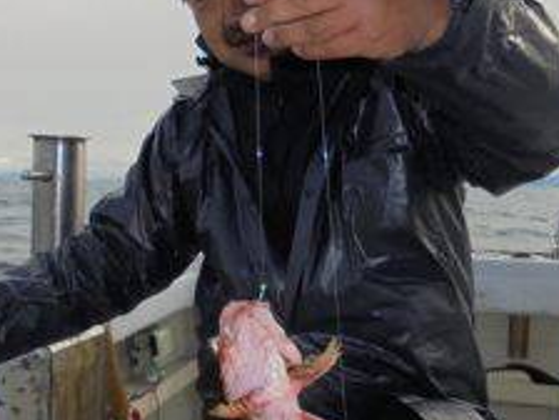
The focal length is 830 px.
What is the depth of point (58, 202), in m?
2.439
